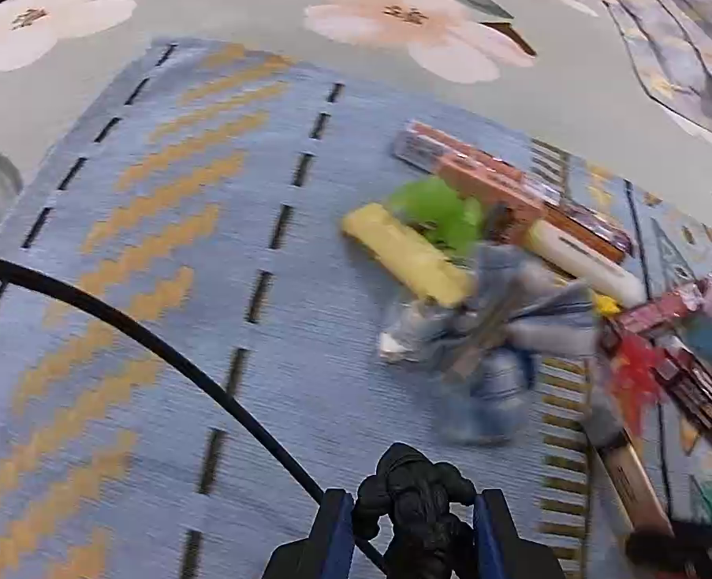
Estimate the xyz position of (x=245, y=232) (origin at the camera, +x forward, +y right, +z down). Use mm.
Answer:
(228, -53, -28)

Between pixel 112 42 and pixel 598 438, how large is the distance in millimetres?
410

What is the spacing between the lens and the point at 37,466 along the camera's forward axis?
151 millimetres

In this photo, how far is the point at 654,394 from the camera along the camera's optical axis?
232 mm

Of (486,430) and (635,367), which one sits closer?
(486,430)

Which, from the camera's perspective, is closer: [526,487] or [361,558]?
[361,558]

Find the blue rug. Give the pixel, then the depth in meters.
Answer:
(179,314), 0.199 meters

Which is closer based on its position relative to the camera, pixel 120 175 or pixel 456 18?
pixel 120 175

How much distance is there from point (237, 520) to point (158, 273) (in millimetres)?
112

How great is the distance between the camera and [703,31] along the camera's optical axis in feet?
1.75

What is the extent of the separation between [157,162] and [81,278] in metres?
0.08

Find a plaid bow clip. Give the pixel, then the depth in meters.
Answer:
[494, 326], 0.192 meters

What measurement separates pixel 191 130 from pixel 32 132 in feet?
0.35

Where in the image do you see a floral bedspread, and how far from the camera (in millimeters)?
[400, 18], 392 millimeters

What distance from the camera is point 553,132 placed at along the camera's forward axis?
343 millimetres

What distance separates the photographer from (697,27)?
1.796 feet

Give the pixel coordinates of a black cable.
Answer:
[99,319]

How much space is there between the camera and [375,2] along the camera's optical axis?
15.83 inches

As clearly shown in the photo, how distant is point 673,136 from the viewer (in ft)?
1.40

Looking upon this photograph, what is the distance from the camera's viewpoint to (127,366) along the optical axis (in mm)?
181

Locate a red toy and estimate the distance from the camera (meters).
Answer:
(633,371), 0.226 meters

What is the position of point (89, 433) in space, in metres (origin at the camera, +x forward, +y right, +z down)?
(0.163, -0.106, 0.050)

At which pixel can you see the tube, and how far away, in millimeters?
(628,476), 186 millimeters
